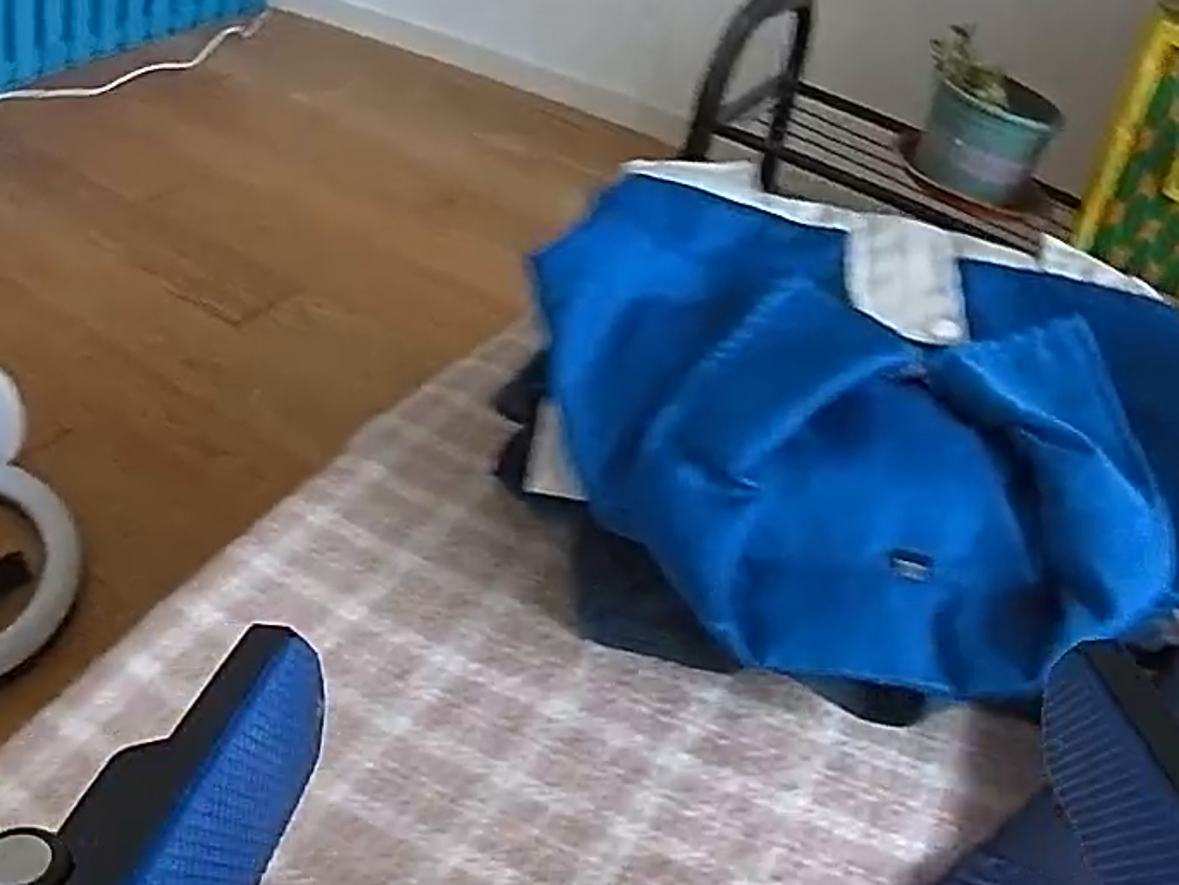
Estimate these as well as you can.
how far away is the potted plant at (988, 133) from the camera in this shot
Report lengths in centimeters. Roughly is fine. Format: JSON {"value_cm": 106}
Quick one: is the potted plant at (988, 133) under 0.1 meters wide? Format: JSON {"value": false}
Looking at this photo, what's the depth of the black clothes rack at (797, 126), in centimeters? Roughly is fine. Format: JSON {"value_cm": 133}
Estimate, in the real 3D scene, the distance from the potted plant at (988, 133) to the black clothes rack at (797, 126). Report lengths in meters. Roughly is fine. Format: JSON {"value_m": 0.33}
